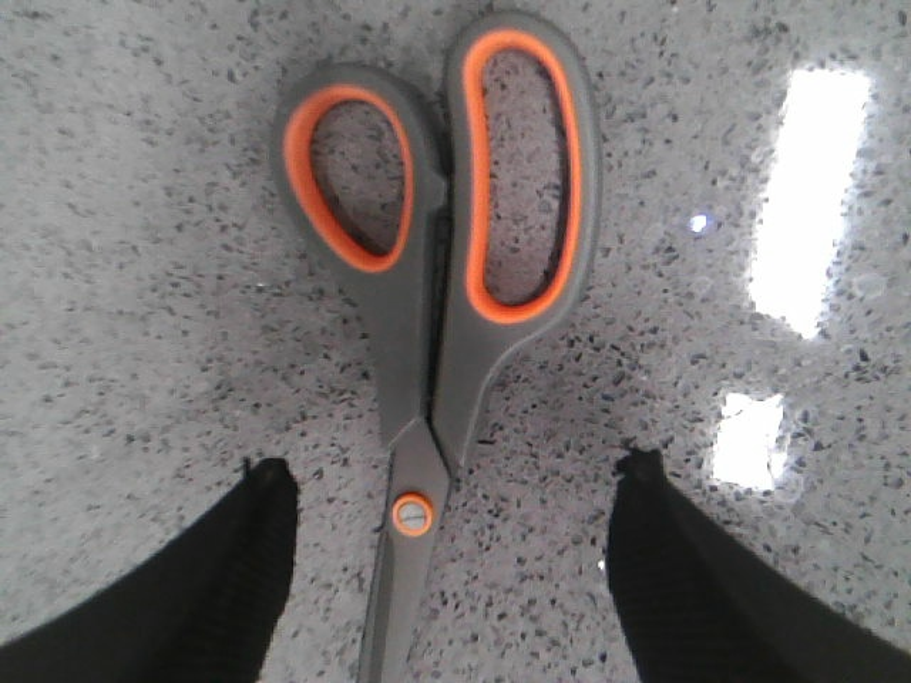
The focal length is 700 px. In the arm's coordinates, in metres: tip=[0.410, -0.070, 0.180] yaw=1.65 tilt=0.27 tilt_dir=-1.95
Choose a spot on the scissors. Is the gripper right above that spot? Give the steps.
Scissors: pixel (434, 373)
Where the gripper would land: (511, 389)
Gap right in the picture ≈ -0.018 m
Gap up in the picture ≈ 0.004 m
Picture right, in the arm's axes = (cos(yaw), sin(yaw)) = (cos(1.65), sin(1.65)) = (-0.079, 0.997)
Picture up, in the arm's axes = (-sin(yaw), cos(yaw)) = (-0.997, -0.079)
Move = gap right * picture right + gap up * picture up = -0.018 * (-0.079, 0.997) + 0.004 * (-0.997, -0.079) = (-0.003, -0.018) m
New position = tip + move = (0.410, -0.070) + (-0.003, -0.018) = (0.407, -0.088) m
Length of the move = sqrt((-0.003)^2 + (-0.018)^2) = 0.018 m
Lined up (within 0.02 m)? 0.018 < 0.02, so yes
